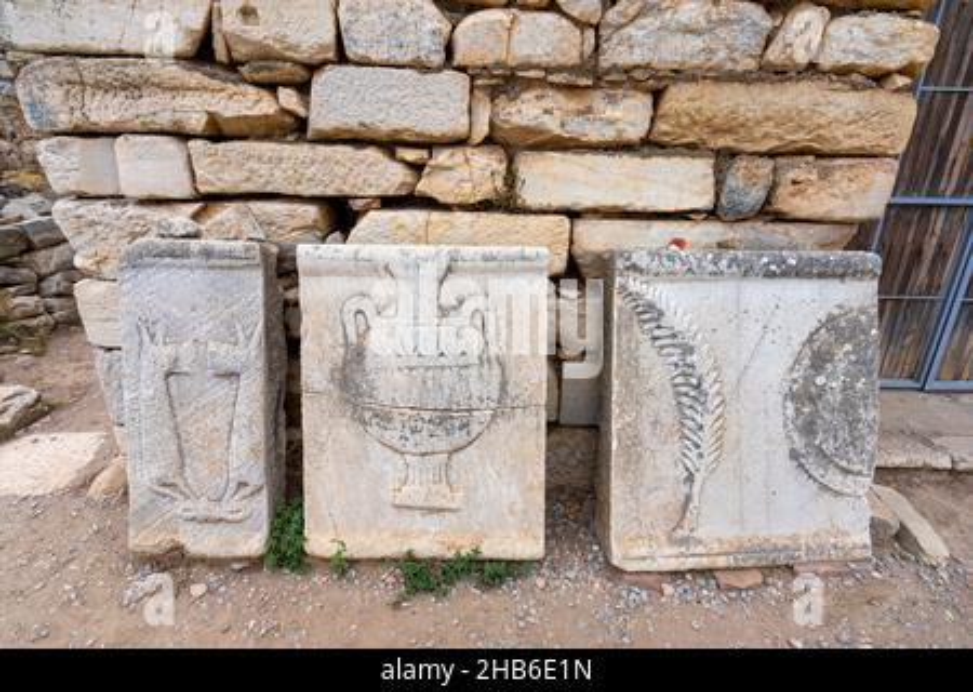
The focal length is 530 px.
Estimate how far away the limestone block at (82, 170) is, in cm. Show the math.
Edge pixels: (38, 163), (116, 163)
Physical size ≈ 26.9 cm
Size in the image = 116 - 38 = 78 px
Depth = focal length × physical size / size in the image = 530 × 26.9 / 78 = 182.8 cm
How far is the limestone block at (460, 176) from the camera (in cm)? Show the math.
Edge pixels: (414, 189), (506, 189)
Physical size ≈ 32.0 cm
Size in the image = 506 - 414 = 92 px
Depth = focal length × physical size / size in the image = 530 × 32.0 / 92 = 184.3 cm
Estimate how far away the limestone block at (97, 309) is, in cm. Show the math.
Edge pixels: (94, 278), (99, 347)
Physical size ≈ 25.7 cm
Size in the image = √((99 - 94)² + (347 - 278)²) = 69 px
Depth = focal length × physical size / size in the image = 530 × 25.7 / 69 = 197.4 cm
